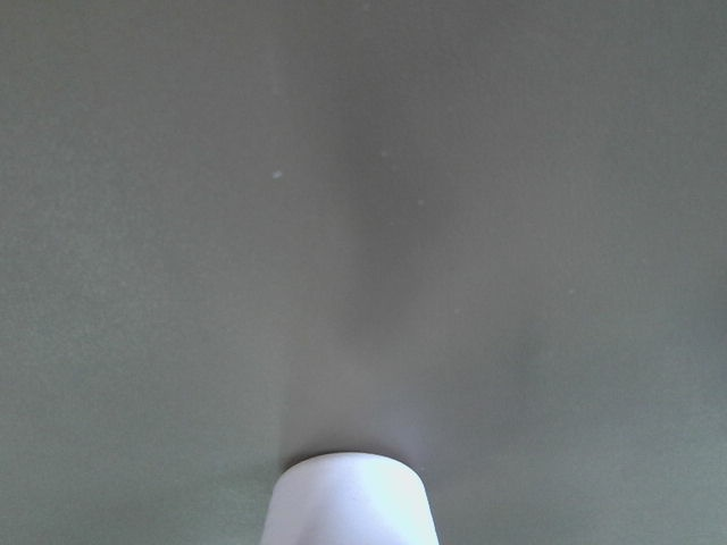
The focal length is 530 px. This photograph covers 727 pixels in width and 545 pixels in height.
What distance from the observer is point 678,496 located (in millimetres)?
222

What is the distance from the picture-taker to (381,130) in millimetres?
106

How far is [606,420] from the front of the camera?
0.591 ft

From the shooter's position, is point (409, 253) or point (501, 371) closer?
point (409, 253)

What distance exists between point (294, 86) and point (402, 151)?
25 mm

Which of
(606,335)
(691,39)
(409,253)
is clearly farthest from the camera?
(606,335)

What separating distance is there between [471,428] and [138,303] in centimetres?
11.5

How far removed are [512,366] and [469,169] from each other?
7.1 centimetres

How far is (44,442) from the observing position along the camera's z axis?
0.181 meters

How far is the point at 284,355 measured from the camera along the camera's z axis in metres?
0.153

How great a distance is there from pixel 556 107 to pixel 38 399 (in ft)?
0.551

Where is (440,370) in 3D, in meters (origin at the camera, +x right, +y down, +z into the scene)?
(0.023, 0.029, 0.159)

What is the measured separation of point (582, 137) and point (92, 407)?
16.0 cm

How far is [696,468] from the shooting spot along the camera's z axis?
20.5cm

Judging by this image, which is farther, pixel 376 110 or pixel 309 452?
pixel 309 452

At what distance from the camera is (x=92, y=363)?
153mm

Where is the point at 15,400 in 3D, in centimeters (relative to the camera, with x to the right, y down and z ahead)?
(-10.9, 3.9, 16.4)

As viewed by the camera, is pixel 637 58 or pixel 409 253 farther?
pixel 409 253

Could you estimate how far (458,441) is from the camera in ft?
0.614

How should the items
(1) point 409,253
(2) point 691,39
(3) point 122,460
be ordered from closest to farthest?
(2) point 691,39 → (1) point 409,253 → (3) point 122,460

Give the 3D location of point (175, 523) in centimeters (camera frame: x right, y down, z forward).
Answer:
(-8.2, 10.8, 22.8)

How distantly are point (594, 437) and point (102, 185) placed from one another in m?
0.174

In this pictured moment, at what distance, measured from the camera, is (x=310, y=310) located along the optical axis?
0.459ft
